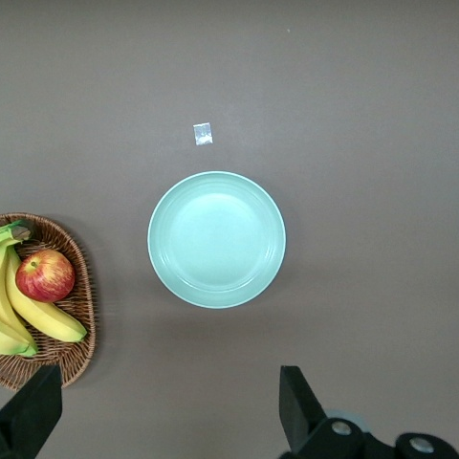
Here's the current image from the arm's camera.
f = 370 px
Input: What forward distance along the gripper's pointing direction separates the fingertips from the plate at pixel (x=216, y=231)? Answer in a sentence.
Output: The forward offset of the plate at pixel (x=216, y=231) from the gripper's fingertips along the gripper's pointing direction is 388 millimeters.
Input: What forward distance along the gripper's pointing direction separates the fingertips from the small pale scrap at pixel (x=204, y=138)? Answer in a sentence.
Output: The forward offset of the small pale scrap at pixel (x=204, y=138) from the gripper's fingertips along the gripper's pointing direction is 392 millimeters.
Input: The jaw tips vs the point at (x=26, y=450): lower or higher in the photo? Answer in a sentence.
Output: The jaw tips are higher in the photo.
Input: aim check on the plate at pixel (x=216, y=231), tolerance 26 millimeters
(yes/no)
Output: No
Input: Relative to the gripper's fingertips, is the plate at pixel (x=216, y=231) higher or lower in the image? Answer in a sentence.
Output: In the image, the plate at pixel (x=216, y=231) appears higher than the gripper's fingertips.
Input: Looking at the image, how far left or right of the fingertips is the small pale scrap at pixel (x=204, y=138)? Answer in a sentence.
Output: The TCP must translate sideways to align with the small pale scrap at pixel (x=204, y=138), by 23 millimeters to the right.
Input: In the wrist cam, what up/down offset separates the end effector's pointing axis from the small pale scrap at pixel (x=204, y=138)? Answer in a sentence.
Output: In the gripper frame, the vertical correction needed to align with the small pale scrap at pixel (x=204, y=138) is 168 millimeters up.
